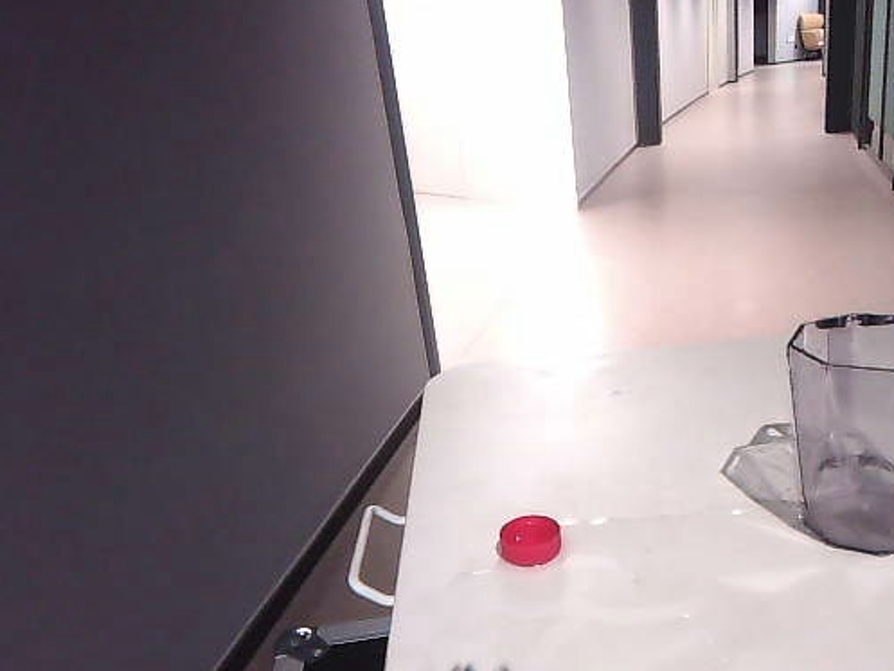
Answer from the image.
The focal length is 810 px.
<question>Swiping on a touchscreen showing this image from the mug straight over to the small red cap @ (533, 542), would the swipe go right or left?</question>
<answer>Left</answer>
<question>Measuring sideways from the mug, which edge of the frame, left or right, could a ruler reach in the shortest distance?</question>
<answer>Right</answer>
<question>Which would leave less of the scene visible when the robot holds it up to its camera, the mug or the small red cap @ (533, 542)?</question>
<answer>The mug</answer>
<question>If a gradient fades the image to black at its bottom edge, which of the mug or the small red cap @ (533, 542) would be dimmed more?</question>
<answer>The small red cap</answer>
